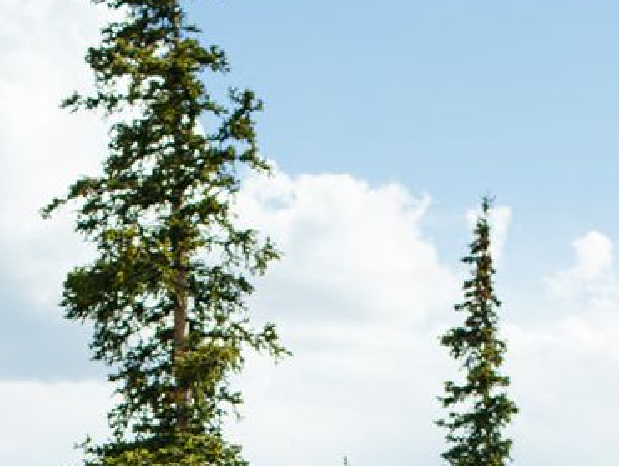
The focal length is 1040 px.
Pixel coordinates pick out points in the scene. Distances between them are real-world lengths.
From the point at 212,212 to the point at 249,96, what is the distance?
2267 millimetres

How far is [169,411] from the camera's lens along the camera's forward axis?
61.0 feet

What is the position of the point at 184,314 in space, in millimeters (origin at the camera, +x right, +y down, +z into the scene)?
(-2298, 1502, 19188)

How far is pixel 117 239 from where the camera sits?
60.8ft

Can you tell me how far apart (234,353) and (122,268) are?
2.47 meters

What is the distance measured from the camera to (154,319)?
63.4 ft

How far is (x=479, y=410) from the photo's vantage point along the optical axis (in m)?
31.4

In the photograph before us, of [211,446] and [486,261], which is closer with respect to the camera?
[211,446]

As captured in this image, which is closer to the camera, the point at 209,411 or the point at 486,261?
the point at 209,411

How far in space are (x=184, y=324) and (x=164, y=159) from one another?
312 cm

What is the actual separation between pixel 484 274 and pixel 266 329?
1551cm

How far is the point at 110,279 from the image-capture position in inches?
732

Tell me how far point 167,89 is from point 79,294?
422cm

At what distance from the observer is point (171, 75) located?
1972 cm

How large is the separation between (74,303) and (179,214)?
2467mm

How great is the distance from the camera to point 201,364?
18.2m

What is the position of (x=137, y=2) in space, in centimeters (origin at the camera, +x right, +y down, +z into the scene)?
(-334, -448, 2027)

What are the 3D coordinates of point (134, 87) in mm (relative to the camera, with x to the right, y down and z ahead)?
(-3325, -2760, 19802)

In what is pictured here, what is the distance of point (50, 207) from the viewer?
1906 centimetres

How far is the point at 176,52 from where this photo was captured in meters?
19.8
